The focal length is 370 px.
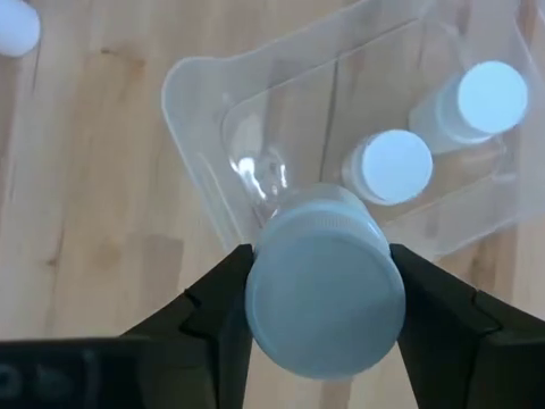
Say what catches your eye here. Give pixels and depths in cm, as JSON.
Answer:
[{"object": "white pill bottle", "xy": [324, 285], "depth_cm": 8.2}]

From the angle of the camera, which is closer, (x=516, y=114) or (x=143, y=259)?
(x=516, y=114)

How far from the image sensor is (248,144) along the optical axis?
262 mm

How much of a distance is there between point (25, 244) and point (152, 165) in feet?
0.362

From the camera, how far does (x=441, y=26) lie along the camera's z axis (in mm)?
251

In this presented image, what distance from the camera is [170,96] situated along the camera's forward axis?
26.6 centimetres

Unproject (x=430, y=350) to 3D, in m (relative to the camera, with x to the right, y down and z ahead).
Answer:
(0.033, 0.031, 0.076)

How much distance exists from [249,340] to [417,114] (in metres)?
0.202

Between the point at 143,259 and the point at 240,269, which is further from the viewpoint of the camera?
the point at 143,259

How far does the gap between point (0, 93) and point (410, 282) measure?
31.3cm

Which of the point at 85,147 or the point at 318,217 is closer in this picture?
the point at 318,217

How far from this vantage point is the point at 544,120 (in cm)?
24.6

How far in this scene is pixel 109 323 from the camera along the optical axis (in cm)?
27.5

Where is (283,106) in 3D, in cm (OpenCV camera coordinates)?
(0.8, -6.9, 26.0)

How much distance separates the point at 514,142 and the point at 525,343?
0.246 meters

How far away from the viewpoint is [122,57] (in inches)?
10.55

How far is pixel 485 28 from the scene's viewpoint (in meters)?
0.249

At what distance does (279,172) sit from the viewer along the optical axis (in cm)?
26.1
